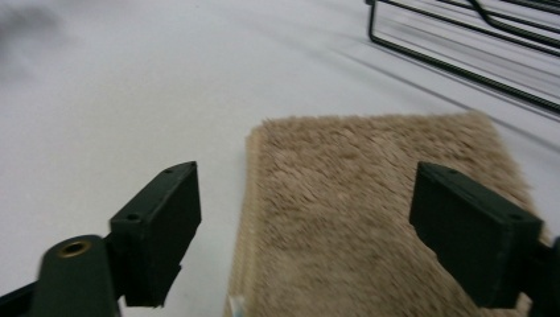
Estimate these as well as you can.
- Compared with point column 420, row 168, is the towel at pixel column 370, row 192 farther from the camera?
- Yes
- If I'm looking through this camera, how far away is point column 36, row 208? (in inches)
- 6.8 in
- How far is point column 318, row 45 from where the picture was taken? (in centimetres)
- 22.7 cm
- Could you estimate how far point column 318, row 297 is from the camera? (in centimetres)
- 11.1 cm
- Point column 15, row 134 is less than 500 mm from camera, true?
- Yes
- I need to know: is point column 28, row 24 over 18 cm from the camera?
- Yes
